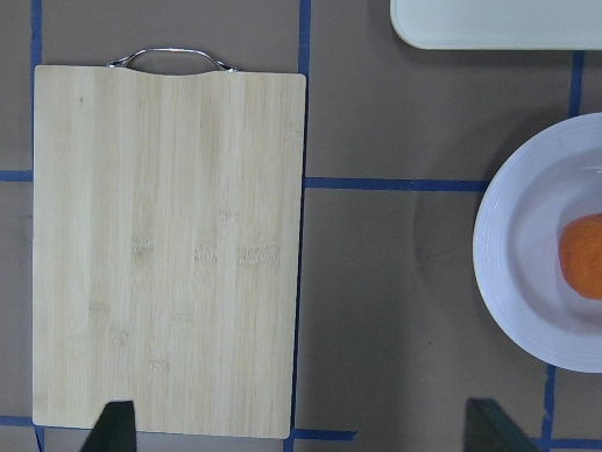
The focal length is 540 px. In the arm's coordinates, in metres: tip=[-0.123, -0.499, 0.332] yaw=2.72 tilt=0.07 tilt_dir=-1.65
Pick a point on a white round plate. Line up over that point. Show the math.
White round plate: at (561, 177)
Going straight down, the gripper lands at: (279, 267)
Error right in the image ≈ 0.246 m
Error up in the image ≈ 0.075 m
Image right, in the arm's axes = (cos(yaw), sin(yaw)) = (cos(2.72), sin(2.72)) = (-0.912, 0.409)
Image up, in the arm's axes = (-sin(yaw), cos(yaw)) = (-0.409, -0.912)
Move = error right × image right + error up × image up = 0.246 × (-0.912, 0.409) + 0.075 × (-0.409, -0.912) = (-0.255, 0.032) m
Goal = tip + move = (-0.123, -0.499) + (-0.255, 0.032) = (-0.378, -0.467) m
Distance to move = √((-0.255)² + 0.032²) = 0.257 m
Lined up to begin with (within 0.02 m)? 0.257 ≥ 0.02, so no
